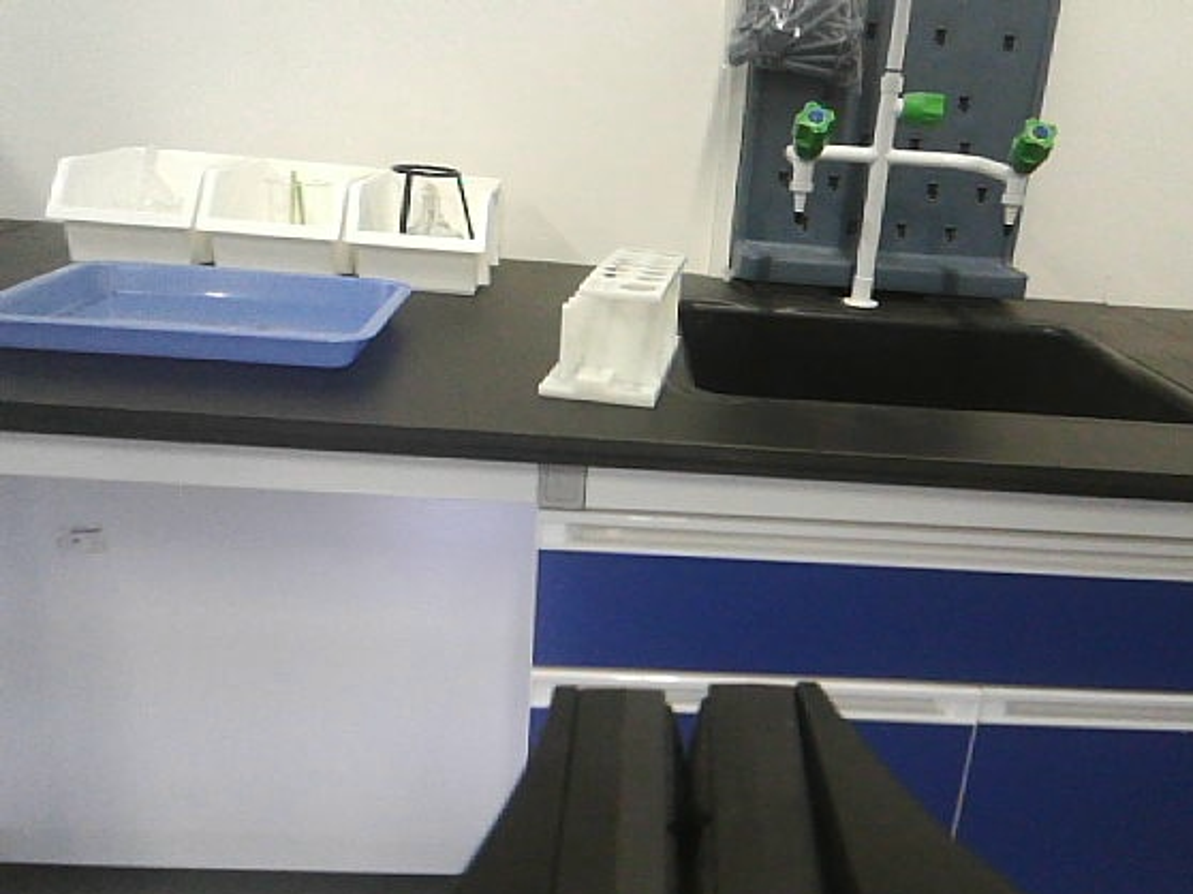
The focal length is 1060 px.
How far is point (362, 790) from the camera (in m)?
1.34
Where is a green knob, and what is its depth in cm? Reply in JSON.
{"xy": [815, 122], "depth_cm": 110.5}
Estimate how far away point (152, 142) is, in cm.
140.5
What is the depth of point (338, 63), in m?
1.38
